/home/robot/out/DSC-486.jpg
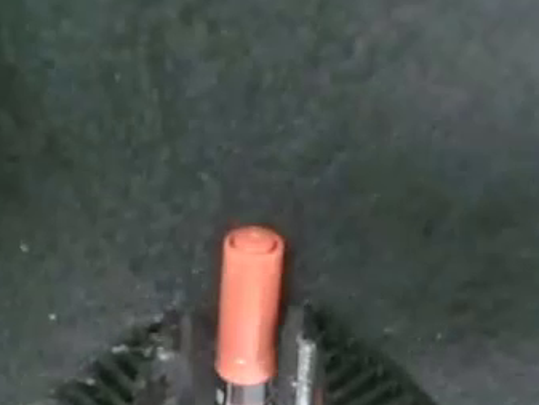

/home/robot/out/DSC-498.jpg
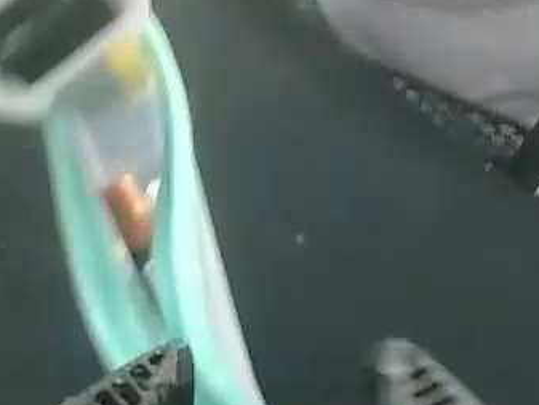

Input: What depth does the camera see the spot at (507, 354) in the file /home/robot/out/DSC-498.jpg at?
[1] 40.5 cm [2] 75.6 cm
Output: [1]
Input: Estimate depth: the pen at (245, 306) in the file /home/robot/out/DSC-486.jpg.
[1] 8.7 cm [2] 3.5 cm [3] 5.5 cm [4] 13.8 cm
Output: [4]
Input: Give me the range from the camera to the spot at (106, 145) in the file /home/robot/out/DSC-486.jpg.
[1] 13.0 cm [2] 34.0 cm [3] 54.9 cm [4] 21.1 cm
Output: [1]
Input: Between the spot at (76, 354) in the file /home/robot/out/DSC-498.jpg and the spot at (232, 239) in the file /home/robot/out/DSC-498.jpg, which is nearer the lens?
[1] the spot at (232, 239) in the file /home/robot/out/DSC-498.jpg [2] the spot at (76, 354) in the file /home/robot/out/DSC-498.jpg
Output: [2]
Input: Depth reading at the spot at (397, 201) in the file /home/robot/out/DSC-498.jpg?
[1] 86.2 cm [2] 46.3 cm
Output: [2]
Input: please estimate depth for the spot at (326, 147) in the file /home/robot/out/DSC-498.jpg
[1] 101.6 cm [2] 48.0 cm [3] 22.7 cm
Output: [2]
